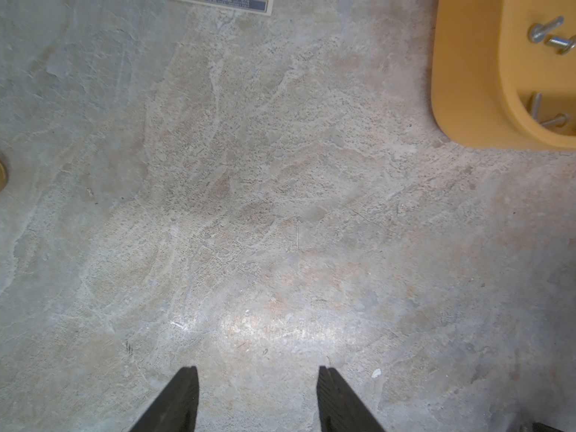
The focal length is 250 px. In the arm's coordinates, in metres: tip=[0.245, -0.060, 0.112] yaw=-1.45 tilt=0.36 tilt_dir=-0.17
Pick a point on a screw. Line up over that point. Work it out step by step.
Screw: pixel (538, 30)
Spot straight below the gripper: (246, 286)
Error right in the image ≈ 0.213 m
Error up in the image ≈ 0.175 m
Image right, in the arm's axes = (cos(yaw), sin(yaw)) = (cos(-1.45), sin(-1.45)) = (0.121, -0.993)
Image up, in the arm's axes = (-sin(yaw), cos(yaw)) = (0.993, 0.121)
Move = error right · image right + error up · image up = 0.213 · (0.121, -0.993) + 0.175 · (0.993, 0.121) = (0.200, -0.190) m
New position = tip + move = (0.245, -0.060) + (0.200, -0.190) = (0.445, -0.250) m
Distance to move = √(0.200² + (-0.190)²) = 0.276 m
Lined up before the move (within 0.02 m)? 0.276 ≥ 0.02, so no
